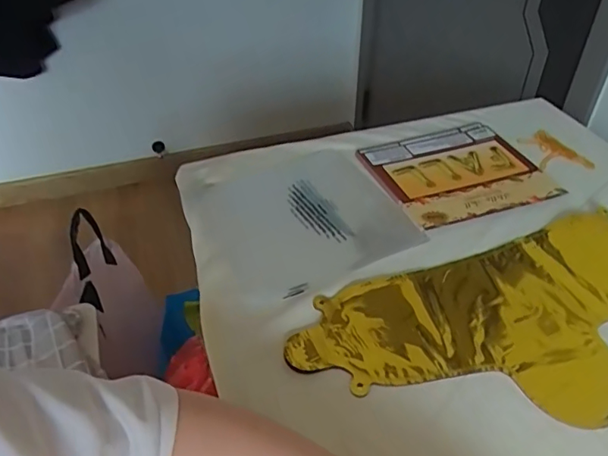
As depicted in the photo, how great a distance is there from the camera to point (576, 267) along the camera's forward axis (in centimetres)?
54.9

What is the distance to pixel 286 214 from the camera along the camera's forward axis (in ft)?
1.985

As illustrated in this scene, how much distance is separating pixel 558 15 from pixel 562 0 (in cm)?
2.8

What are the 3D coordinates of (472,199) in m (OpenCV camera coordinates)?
(0.198, -0.033, 0.614)

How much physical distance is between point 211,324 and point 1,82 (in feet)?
4.725

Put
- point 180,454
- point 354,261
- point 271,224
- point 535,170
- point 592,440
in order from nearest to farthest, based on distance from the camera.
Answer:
1. point 180,454
2. point 592,440
3. point 354,261
4. point 271,224
5. point 535,170

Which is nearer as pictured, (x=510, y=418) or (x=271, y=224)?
(x=510, y=418)

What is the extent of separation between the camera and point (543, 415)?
411 millimetres

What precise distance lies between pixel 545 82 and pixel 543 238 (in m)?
0.658

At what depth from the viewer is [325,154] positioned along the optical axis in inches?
27.04

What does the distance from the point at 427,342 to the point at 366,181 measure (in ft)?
0.770

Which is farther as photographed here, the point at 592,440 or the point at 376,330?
the point at 376,330

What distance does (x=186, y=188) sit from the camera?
0.626 m

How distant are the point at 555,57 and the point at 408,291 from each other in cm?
79.5

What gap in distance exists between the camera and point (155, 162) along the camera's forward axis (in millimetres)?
1942

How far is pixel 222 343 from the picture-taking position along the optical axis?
475 millimetres

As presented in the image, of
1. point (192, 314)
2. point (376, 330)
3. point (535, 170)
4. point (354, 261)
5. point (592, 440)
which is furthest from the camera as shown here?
point (192, 314)

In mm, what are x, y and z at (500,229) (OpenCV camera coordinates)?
(218, 1, 582)

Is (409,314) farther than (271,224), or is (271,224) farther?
(271,224)

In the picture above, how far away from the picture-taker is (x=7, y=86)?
5.066ft

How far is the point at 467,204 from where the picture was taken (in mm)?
609

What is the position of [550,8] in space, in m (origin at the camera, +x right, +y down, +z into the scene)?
(0.493, -0.439, 1.049)

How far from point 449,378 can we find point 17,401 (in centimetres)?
31.9
